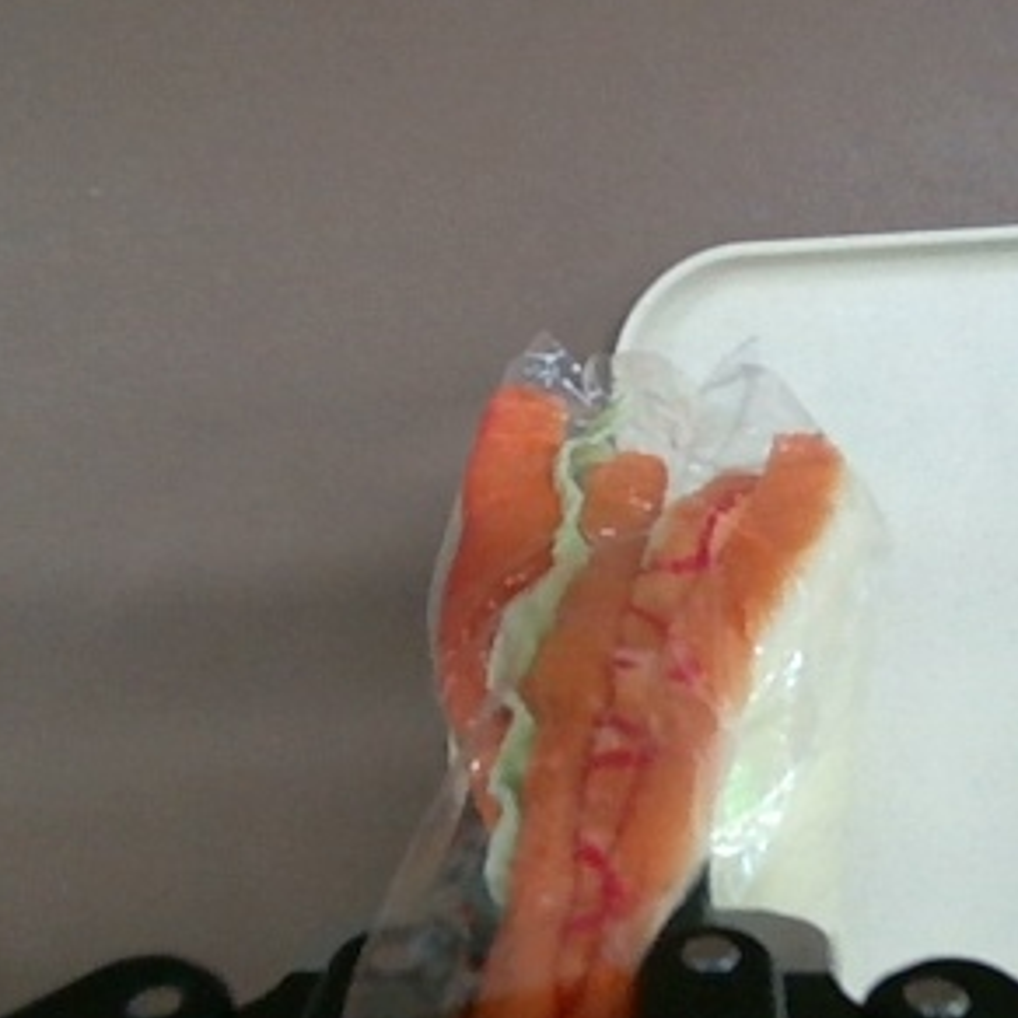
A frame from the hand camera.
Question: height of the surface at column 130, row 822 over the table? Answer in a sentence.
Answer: Relative to the table, the height of the surface at column 130, row 822 is 0.0 cm.

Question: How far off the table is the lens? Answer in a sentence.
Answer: The camera is 33.6 cm above the table.

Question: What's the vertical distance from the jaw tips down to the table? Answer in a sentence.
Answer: The fingertips are 17.5 cm off the table.

